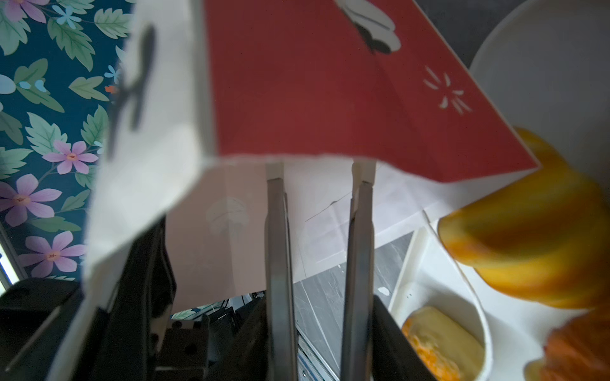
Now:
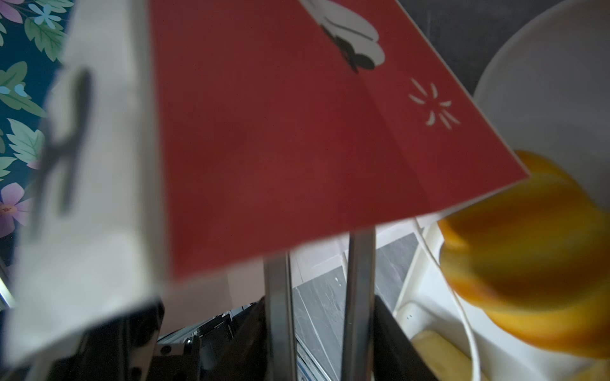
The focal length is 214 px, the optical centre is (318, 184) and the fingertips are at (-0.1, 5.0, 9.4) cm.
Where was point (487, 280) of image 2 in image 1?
[477, 237]
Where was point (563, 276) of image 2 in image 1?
[544, 223]
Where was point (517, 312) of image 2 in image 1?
[505, 263]
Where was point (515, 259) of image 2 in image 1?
[502, 214]
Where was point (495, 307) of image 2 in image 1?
[485, 262]
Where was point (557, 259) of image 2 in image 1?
[539, 210]
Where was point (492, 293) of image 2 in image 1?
[482, 247]
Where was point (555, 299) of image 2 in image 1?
[539, 246]
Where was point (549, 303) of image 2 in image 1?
[533, 250]
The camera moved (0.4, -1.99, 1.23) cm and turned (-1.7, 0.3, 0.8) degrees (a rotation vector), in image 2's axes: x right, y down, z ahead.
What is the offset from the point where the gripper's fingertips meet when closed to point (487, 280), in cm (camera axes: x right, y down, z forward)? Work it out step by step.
Match in image 1: (477, 237)
Lens distortion: small
With the camera's turn undone = (477, 237) rotated by (1.7, -0.3, -0.8) degrees = (475, 228)
Shift in y = 228 - 280 = -52 px
Pixels from centre = 228 - 184 = 44 px
Depth = (focal length * move down - pixels from centre * move ahead) / shift = (214 * (-1.99) - 44 * 1.23) / (-52) = (-425.86 - 54.12) / (-52) = -479.98 / (-52) = 9.2 cm
Right of the camera: about 7.3 cm
Down from the camera: about 3.9 cm
From the fingertips = (right, down, depth) - fingertips = (7.3, 3.9, 9.2) - (-0.1, 5.0, 9.4) = (7.4, -1.1, -0.2) cm
Would the fingertips close on that exact spot? no
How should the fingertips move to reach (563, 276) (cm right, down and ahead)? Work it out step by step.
Match in image 1: (544, 223)
Lens distortion: small
With the camera's turn undone = (544, 223) rotated by (1.7, -0.3, -0.8) degrees = (541, 213)
Shift in y = 213 - 276 = -63 px
Pixels from centre = 213 - 184 = 29 px
Depth = (focal length * move down - pixels from centre * move ahead) / shift = (214 * (-1.99) - 29 * 1.23) / (-63) = (-425.86 - 35.67) / (-63) = -461.53 / (-63) = 7.3 cm
Right of the camera: about 8.4 cm
Down from the camera: about 3.0 cm
From the fingertips = (right, down, depth) - fingertips = (8.4, 3.0, 7.3) - (-0.1, 5.0, 9.4) = (8.5, -2.0, -2.1) cm
Would the fingertips close on that exact spot? no
